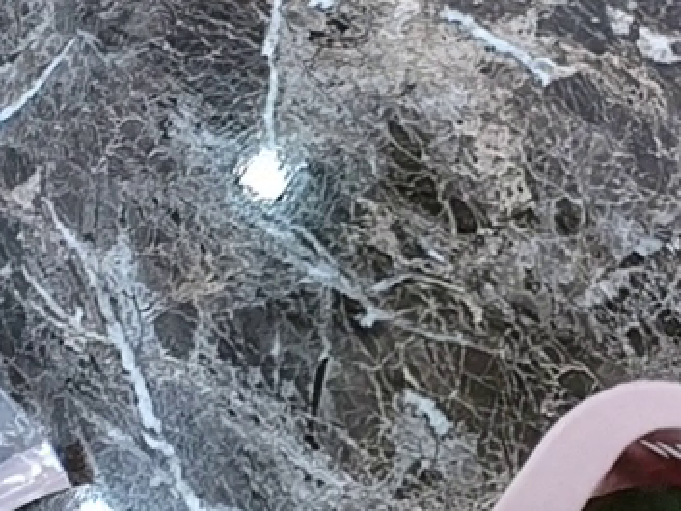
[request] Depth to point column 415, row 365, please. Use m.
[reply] 0.180 m
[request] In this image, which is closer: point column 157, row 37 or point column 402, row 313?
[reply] point column 402, row 313
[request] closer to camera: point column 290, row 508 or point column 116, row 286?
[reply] point column 290, row 508
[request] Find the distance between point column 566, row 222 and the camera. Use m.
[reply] 0.178 m
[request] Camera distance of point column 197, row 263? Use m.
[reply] 0.203 m
